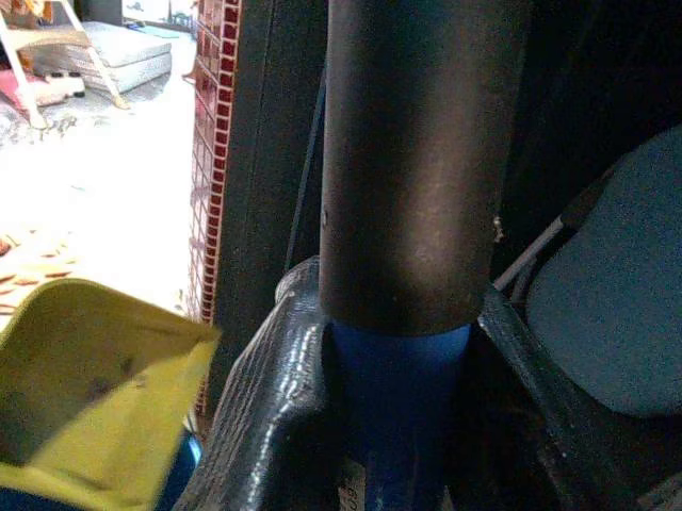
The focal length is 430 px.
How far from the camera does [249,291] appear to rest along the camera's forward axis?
74.3 centimetres

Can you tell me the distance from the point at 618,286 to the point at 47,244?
1314mm

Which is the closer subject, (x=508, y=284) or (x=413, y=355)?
(x=413, y=355)

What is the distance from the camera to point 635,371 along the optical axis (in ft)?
2.010

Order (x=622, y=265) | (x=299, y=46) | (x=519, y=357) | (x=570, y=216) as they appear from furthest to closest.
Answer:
1. (x=570, y=216)
2. (x=622, y=265)
3. (x=299, y=46)
4. (x=519, y=357)

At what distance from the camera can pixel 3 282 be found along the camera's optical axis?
3.396 ft

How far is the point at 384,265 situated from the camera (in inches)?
2.25

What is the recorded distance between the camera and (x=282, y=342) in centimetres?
6.1

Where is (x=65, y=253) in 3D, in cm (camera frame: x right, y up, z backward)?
(-74.3, -1.4, -115.7)

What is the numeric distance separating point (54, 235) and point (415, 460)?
4.654 ft

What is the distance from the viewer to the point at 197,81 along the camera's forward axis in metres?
0.626

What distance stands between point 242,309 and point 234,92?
38.1 centimetres

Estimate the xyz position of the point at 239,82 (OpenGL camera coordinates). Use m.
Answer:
(-0.126, 0.203, -0.527)

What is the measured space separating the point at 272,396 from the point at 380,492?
0.029m

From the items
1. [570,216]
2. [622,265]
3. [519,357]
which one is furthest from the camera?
[570,216]

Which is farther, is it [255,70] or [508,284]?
[508,284]

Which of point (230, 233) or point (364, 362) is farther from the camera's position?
point (230, 233)

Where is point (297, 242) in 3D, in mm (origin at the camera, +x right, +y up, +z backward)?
(-73, 11, -708)

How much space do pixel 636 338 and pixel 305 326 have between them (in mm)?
706

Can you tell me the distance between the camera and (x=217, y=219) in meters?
0.649

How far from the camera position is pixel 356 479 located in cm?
6.9

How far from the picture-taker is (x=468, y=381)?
0.064m

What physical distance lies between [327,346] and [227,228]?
0.622 metres
